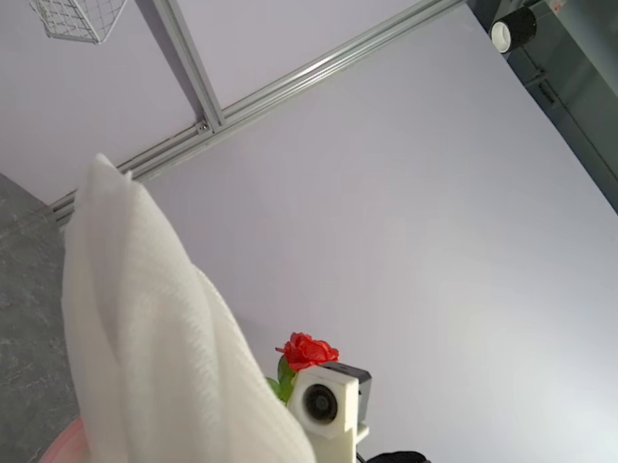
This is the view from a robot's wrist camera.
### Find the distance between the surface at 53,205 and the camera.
That's 34.2 in.

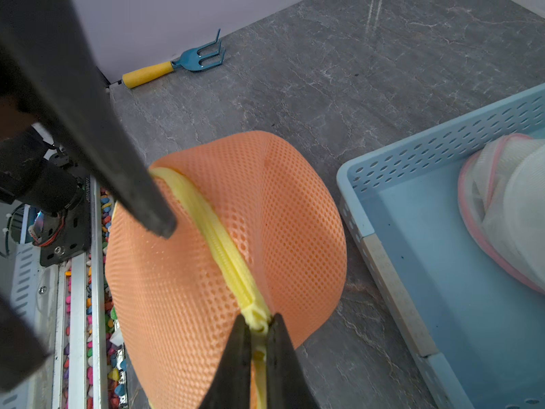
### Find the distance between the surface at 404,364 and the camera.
That's 8.9 in.

